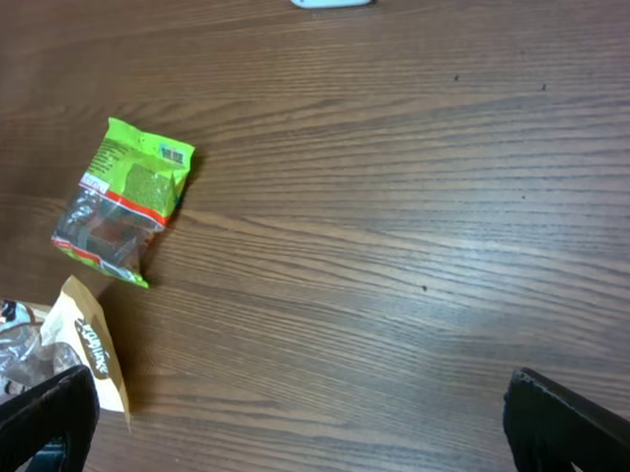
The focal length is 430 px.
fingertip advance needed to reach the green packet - 34.1 cm
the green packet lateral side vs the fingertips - left
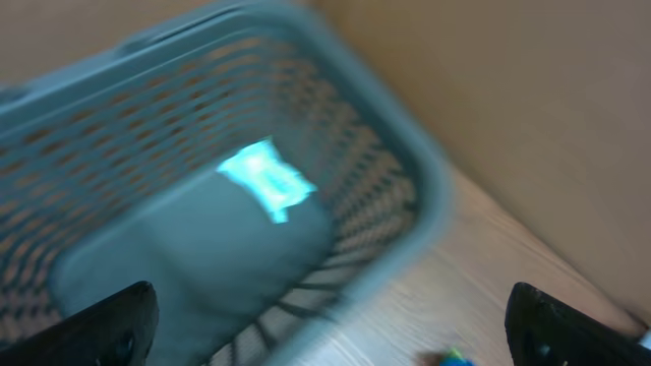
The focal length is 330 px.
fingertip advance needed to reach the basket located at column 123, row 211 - 31.5 cm
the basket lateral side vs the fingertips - left
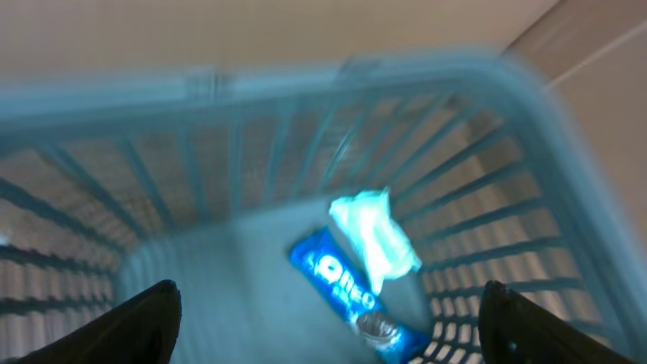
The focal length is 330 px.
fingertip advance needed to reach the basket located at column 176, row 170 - 16.0 cm
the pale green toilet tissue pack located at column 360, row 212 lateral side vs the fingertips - right
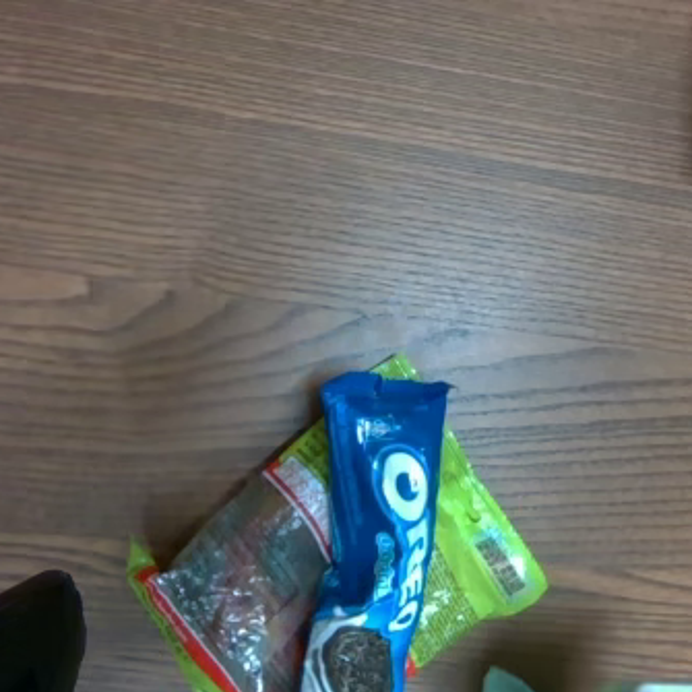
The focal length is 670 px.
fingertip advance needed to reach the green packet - 14.5 cm
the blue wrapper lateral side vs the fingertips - left
